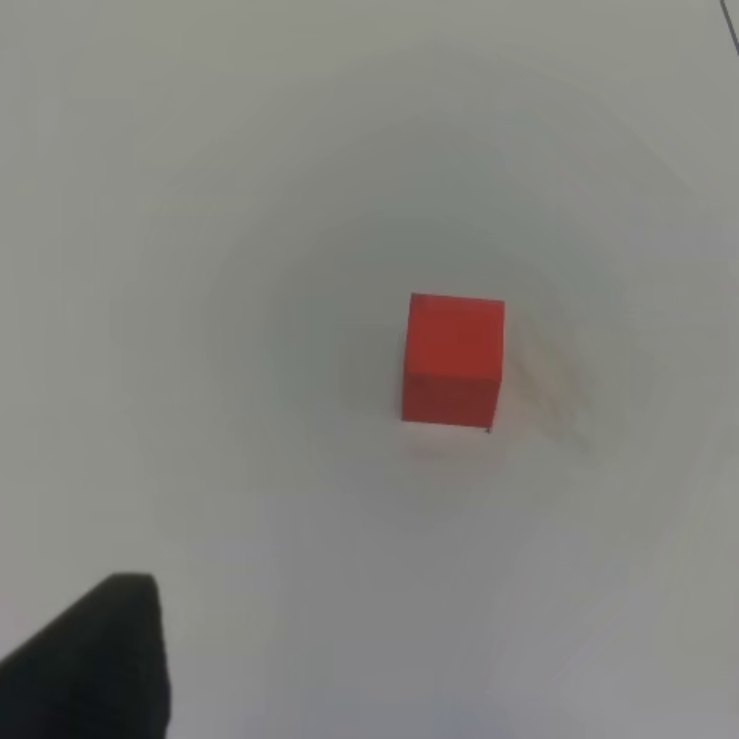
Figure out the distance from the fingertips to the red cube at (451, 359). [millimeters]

That's about 233 millimeters.

